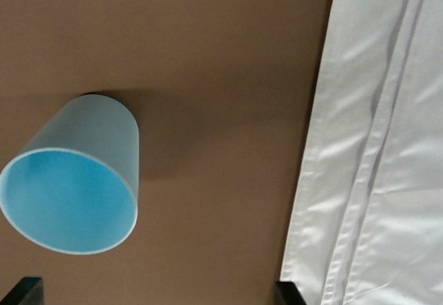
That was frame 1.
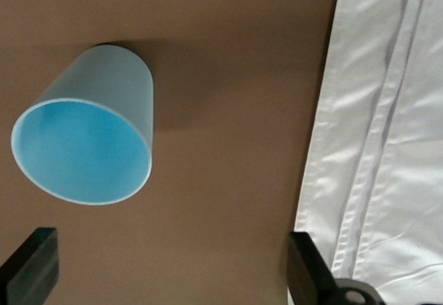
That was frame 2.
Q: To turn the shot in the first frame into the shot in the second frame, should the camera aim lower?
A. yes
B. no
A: A
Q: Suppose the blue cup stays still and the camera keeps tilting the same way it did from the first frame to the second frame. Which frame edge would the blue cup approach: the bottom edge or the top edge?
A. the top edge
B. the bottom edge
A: A
